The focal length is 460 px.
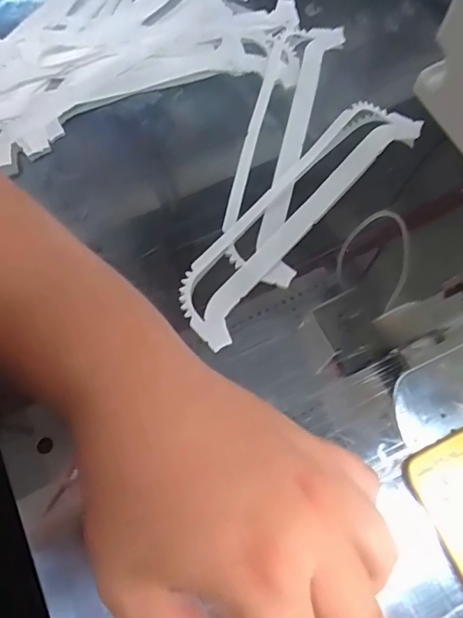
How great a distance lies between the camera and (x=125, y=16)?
32.5 cm

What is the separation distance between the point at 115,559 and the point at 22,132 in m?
0.26

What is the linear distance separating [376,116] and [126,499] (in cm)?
28.0

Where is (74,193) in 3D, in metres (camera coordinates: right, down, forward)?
(-0.100, -0.073, 0.294)

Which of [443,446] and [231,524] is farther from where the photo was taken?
[443,446]

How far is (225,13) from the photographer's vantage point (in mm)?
324

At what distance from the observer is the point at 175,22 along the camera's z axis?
0.33m

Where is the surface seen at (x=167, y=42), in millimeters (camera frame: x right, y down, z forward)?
(-45, -186, 323)

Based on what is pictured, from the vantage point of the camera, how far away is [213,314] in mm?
262

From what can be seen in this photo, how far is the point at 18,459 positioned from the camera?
24.2 cm

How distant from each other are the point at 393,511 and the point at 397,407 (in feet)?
0.17

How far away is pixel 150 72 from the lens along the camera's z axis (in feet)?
1.03

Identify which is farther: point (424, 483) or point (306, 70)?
point (306, 70)

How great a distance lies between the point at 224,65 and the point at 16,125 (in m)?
0.14

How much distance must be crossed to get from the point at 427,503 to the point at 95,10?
1.227 feet

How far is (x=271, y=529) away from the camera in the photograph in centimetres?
14.1

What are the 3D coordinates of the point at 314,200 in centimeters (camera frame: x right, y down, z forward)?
(5.1, -6.6, 28.2)

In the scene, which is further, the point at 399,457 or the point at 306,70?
the point at 306,70

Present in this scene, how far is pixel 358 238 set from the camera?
479 mm

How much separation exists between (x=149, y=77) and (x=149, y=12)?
0.181 feet

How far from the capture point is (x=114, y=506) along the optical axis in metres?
0.15

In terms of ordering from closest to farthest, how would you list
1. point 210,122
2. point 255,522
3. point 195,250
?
point 255,522 → point 195,250 → point 210,122

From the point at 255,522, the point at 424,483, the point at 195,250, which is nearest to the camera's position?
the point at 255,522
